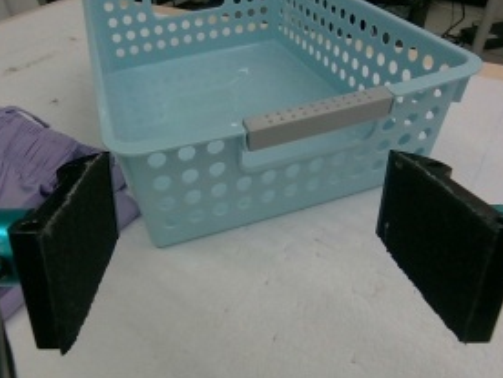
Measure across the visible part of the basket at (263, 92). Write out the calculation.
Physical size ≈ 21.4 cm
Edges: (101, 123), (476, 57)
Apparent size = √((476 - 101)² + (123 - 57)²) = 381 px
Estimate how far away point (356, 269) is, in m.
0.22
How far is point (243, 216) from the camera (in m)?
0.24
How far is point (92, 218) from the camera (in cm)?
9.2
